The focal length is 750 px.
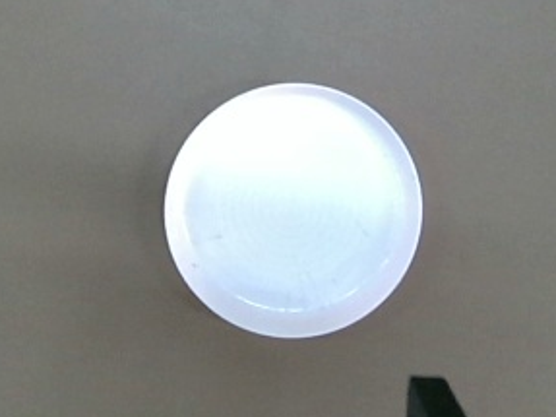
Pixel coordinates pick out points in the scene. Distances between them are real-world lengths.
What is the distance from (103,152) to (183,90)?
2.91 inches

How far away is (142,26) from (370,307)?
0.863 feet

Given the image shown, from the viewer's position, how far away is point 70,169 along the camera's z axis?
54.5 centimetres

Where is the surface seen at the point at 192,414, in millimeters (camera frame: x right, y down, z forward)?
(-65, 154, 586)

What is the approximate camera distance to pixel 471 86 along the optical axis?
54.7 cm

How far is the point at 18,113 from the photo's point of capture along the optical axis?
0.535 meters

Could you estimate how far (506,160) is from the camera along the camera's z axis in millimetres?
559

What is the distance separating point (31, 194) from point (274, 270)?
187mm

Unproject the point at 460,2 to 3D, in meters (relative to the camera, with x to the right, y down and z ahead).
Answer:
(0.132, -0.149, 0.535)

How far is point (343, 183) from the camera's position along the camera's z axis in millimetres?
548

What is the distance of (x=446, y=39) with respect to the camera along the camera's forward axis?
54.0 centimetres

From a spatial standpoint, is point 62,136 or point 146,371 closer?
point 62,136

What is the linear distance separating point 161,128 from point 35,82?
0.320 feet

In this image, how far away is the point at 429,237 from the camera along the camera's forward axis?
0.567 m

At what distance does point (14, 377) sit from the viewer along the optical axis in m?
0.574

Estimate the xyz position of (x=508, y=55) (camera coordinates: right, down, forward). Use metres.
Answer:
(0.168, -0.112, 0.544)

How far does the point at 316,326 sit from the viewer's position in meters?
0.566

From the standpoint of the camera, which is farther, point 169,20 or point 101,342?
point 101,342

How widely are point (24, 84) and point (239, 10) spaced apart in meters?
0.165

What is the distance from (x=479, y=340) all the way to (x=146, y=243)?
26.0cm

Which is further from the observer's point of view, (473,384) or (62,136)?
(473,384)
